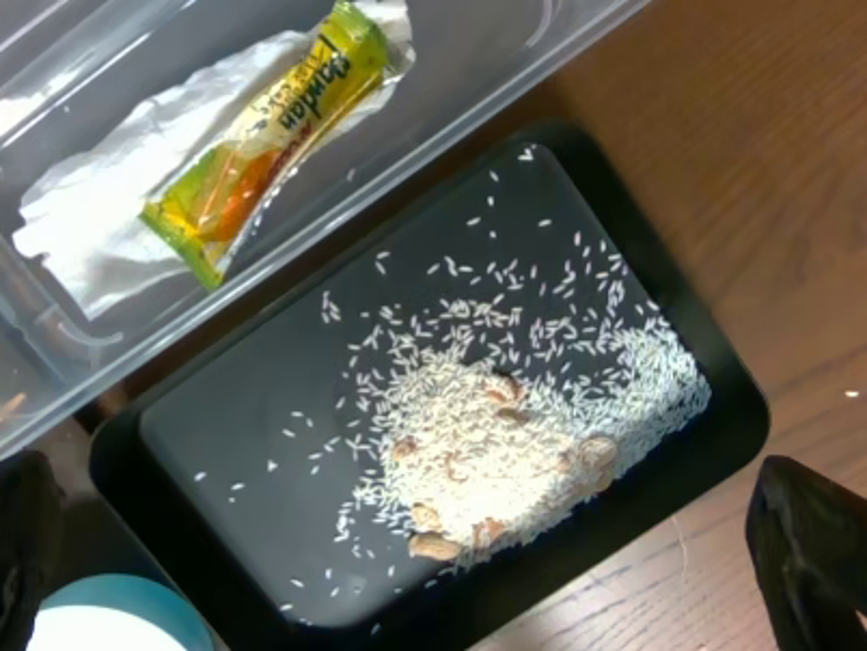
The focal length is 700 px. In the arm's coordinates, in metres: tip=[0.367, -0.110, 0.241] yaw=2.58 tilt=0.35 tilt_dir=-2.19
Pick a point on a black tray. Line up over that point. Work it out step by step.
Black tray: pixel (236, 546)
Spot straight below the gripper: (387, 289)
Error right in the image ≈ -0.077 m
Error up in the image ≈ -0.135 m
Image right, in the arm's axes = (cos(yaw), sin(yaw)) = (cos(2.58), sin(2.58)) = (-0.846, 0.533)
Image up, in the arm's axes = (-sin(yaw), cos(yaw)) = (-0.533, -0.846)
Move = error right · image right + error up · image up = -0.077 · (-0.846, 0.533) + (-0.135) · (-0.533, -0.846) = (0.137, 0.073) m
New position = tip + move = (0.367, -0.110) + (0.137, 0.073) = (0.504, -0.037) m
Distance to move = √(0.137² + 0.073²) = 0.155 m
Already lined up (within 0.02 m)? 0.155 ≥ 0.02, so no
